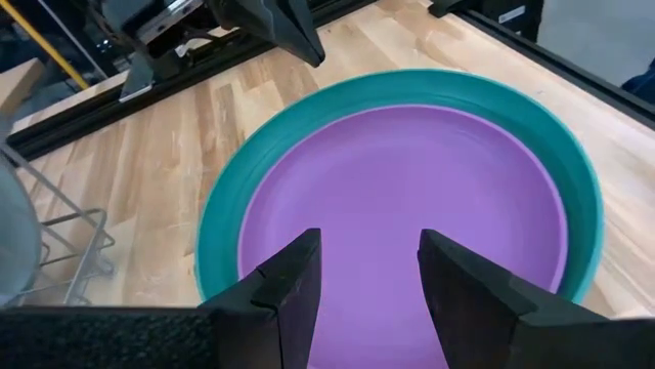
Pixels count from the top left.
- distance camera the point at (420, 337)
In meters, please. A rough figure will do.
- 0.18 meters
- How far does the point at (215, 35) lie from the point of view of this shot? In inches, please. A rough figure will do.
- 21 inches
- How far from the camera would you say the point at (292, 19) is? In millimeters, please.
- 222 millimeters
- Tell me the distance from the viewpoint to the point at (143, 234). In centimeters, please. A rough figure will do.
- 32 centimeters
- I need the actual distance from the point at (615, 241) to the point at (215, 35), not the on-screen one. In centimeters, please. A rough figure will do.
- 57 centimeters
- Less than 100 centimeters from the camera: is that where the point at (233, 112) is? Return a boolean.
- True
